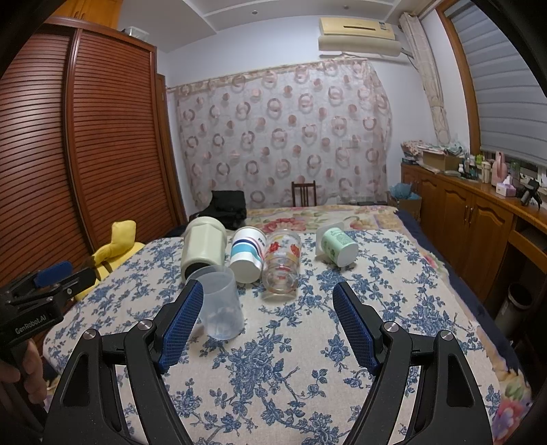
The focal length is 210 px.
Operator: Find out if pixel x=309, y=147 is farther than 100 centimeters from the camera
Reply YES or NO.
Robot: YES
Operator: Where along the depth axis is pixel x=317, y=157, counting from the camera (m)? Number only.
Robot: 2.016
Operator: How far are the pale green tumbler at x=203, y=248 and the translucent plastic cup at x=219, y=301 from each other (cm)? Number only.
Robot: 13.4
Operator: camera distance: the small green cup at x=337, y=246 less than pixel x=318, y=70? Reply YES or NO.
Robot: YES
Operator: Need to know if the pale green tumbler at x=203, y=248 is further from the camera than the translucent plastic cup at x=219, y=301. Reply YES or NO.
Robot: YES
